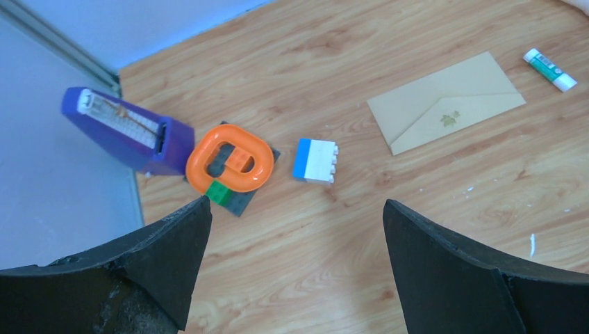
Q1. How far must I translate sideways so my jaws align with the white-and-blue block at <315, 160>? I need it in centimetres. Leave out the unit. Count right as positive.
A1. +2.5

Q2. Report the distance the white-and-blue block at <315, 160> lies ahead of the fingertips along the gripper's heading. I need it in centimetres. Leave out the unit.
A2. 22.6

